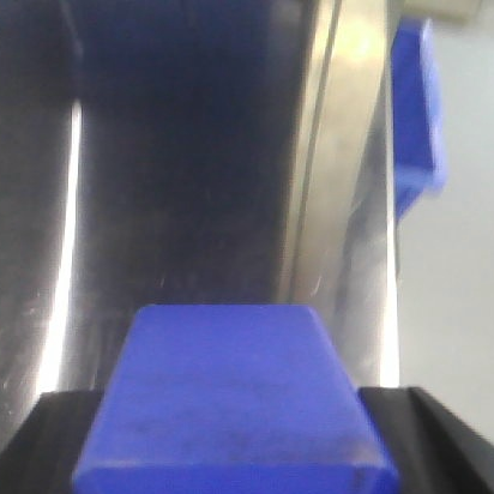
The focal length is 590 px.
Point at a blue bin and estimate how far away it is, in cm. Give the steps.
Location: (235, 461)
Opposite edges: (86, 440), (379, 440)
Span in the image = 379 - 86 = 293 px
Real span ≈ 3.9 cm
Depth = focal length · real span / span in the image = 590 · 3.9 / 293 = 7.9 cm
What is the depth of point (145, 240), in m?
0.291
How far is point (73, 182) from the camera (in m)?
0.307
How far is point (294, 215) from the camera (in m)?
0.302
